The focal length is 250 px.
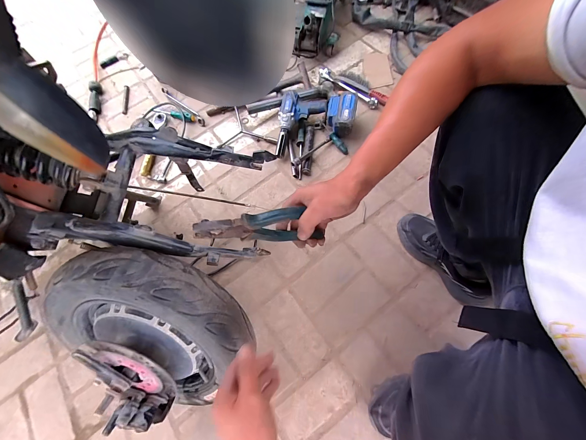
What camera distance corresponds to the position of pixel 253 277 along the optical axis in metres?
0.676

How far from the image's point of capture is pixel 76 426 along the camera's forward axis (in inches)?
23.35

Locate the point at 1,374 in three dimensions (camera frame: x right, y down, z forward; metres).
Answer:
(-0.760, 0.401, 0.641)

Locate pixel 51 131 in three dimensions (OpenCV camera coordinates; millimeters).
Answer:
(-150, -55, 153)

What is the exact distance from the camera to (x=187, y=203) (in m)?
0.782

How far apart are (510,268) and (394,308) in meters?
0.320

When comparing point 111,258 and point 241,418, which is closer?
point 241,418

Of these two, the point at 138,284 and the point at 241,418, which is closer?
the point at 241,418

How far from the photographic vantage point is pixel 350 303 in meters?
0.632

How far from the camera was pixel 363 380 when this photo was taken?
57.5 centimetres

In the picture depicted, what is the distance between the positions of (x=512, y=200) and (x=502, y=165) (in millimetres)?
50

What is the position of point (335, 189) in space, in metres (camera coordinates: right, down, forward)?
(0.056, -0.040, 0.323)

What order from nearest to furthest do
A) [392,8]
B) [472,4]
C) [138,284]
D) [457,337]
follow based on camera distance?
[138,284], [457,337], [472,4], [392,8]

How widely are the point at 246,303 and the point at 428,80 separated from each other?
58.9 centimetres

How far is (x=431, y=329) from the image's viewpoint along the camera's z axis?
1.960 ft

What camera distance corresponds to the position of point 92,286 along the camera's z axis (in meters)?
0.364

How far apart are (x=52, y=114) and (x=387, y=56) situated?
111.9 centimetres

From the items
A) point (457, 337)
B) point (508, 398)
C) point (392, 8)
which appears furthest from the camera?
point (392, 8)

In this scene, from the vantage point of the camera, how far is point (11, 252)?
0.419 metres

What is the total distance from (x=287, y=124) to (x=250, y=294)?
0.533 meters

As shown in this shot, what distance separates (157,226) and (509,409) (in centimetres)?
83.0

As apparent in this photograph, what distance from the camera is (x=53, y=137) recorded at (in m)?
0.156

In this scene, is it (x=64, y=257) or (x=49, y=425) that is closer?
(x=49, y=425)
